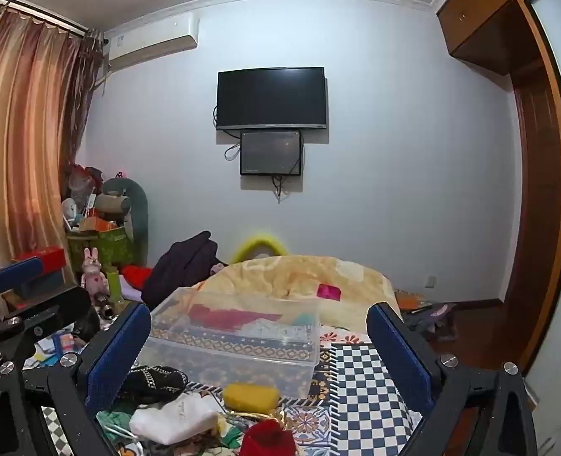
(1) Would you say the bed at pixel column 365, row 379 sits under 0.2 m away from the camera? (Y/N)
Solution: N
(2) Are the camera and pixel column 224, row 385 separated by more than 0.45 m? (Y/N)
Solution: N
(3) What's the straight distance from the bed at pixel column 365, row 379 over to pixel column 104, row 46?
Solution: I'd say 2.97 m.
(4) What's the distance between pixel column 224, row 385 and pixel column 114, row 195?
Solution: Estimated: 1.88 m.
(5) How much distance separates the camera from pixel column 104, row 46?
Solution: 1.59 m, roughly.
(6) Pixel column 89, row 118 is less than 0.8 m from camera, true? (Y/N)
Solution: N
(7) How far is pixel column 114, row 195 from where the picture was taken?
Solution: It's 1.68 m away.
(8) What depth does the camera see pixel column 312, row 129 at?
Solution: Estimated at 1.62 m.
